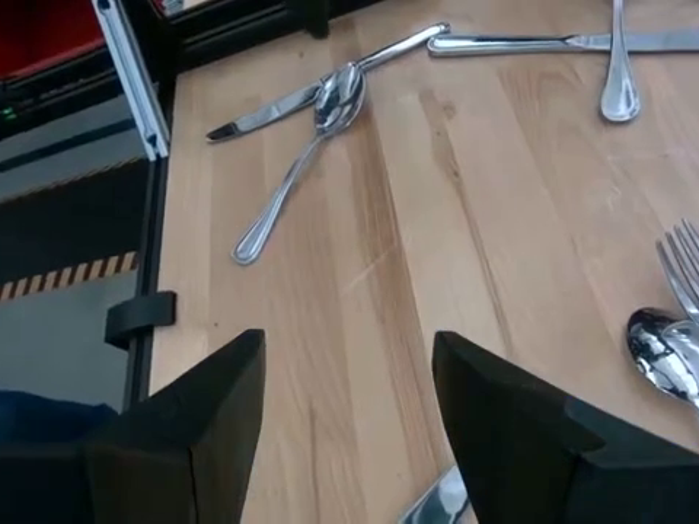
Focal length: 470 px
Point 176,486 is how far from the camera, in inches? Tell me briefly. The depth is 2.0 inches.
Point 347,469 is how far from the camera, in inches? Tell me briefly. The depth is 10.0 inches.
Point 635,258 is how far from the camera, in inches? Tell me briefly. The depth is 10.7 inches.
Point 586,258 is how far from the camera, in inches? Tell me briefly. The depth is 11.0 inches.
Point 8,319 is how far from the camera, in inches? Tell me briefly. The depth is 57.8 inches.
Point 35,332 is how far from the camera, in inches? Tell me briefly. The depth is 55.4 inches.
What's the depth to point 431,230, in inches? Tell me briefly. The depth is 12.2 inches.
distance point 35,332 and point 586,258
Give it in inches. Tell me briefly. 63.6 inches
